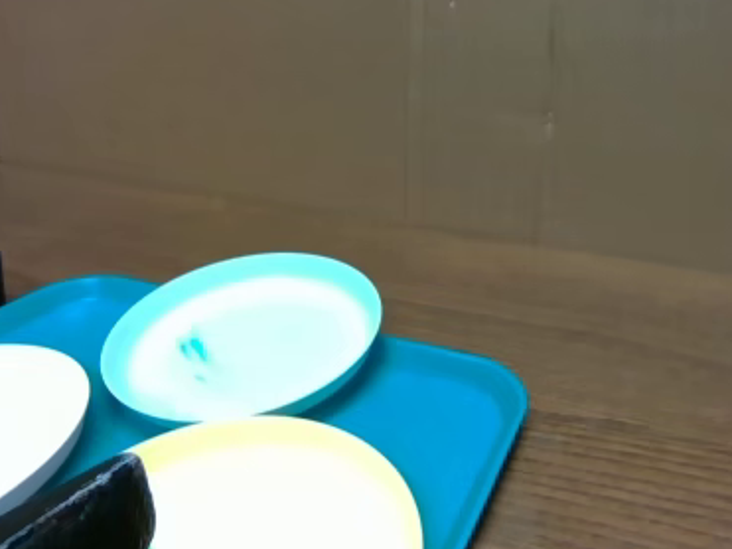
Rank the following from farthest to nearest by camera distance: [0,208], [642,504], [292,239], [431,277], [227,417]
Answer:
1. [0,208]
2. [292,239]
3. [431,277]
4. [227,417]
5. [642,504]

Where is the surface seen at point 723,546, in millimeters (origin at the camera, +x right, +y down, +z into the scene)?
(173, 133, 293)

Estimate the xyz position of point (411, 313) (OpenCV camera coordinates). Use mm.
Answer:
(38, 31, 521)

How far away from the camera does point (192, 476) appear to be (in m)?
0.36

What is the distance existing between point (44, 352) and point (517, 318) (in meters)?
0.34

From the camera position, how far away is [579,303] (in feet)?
1.69

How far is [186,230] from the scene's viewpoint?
714 mm

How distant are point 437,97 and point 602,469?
40.4 cm

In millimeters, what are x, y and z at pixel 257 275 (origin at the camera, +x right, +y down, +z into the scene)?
(-84, 0, 528)

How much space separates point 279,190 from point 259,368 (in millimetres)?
362

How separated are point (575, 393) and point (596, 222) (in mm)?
240

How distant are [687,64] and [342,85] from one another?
34.1 centimetres

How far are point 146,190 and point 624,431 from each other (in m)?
0.67

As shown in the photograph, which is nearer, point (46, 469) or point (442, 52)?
point (46, 469)

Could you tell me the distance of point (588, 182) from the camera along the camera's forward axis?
582mm

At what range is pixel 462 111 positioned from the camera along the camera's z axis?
2.032 ft

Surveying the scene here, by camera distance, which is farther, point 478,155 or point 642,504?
point 478,155

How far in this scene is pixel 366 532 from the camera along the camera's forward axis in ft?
1.04

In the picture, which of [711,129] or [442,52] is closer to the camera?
[711,129]

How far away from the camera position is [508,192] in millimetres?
626

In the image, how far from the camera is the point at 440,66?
24.11 inches

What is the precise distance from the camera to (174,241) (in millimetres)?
686

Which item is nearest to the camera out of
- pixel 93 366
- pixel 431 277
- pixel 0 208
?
pixel 93 366
